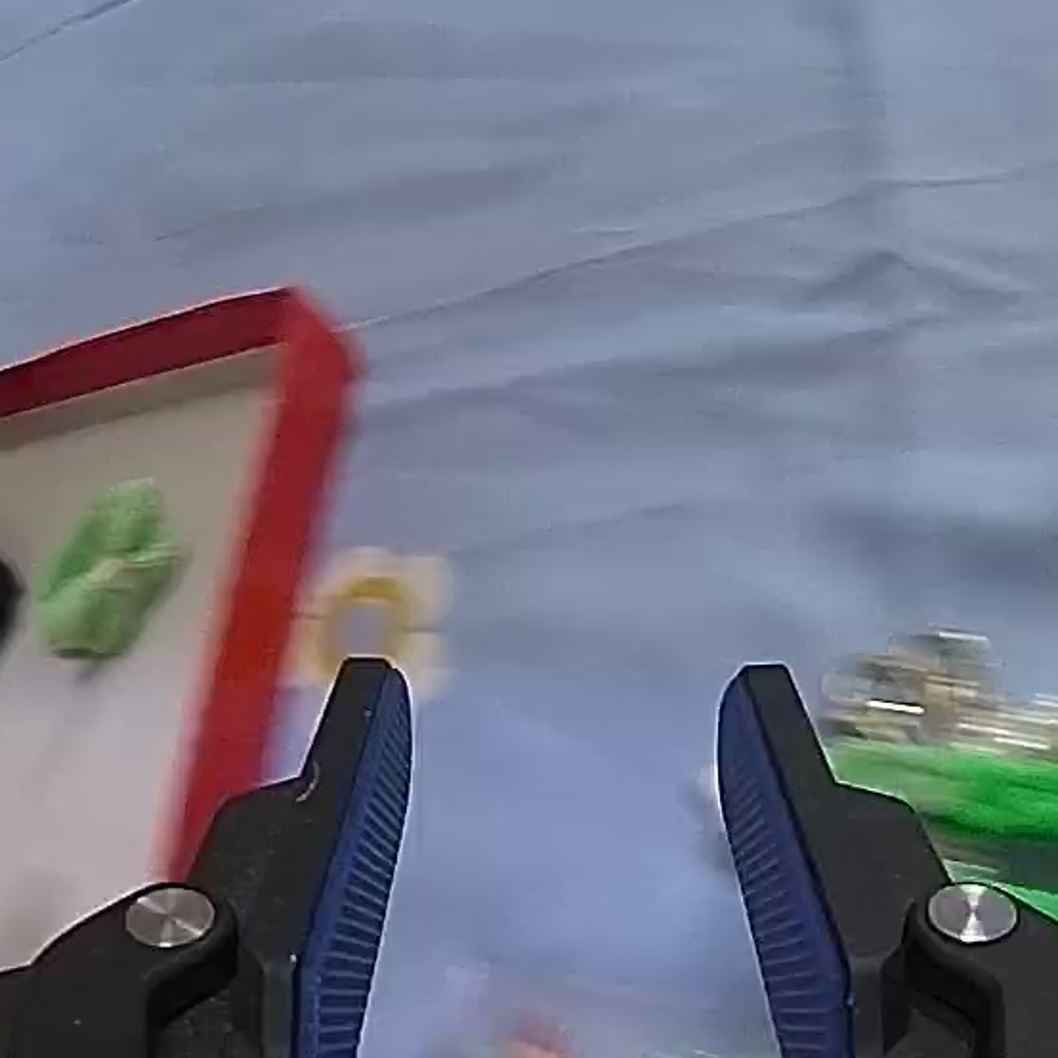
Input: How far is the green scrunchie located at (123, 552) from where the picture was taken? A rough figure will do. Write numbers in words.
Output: Eleven inches.
